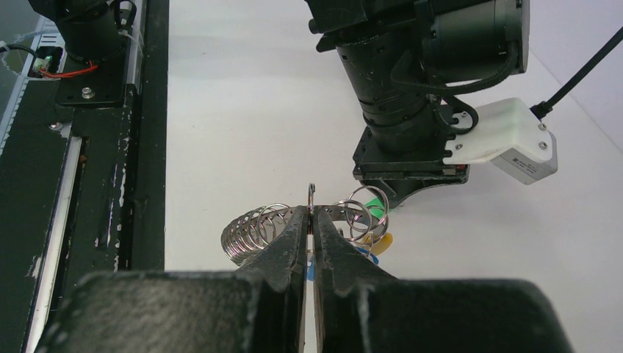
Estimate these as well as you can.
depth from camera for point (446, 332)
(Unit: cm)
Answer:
Approximately 3 centimetres.
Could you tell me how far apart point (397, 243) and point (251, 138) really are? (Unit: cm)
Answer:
Around 22 centimetres.
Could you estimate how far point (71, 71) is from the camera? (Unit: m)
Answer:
Roughly 0.39 metres.
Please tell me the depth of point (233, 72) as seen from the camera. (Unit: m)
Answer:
Its depth is about 0.46 metres.
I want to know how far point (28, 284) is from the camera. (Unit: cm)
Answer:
Its depth is about 27 centimetres.
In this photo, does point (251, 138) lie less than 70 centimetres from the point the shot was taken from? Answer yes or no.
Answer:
yes
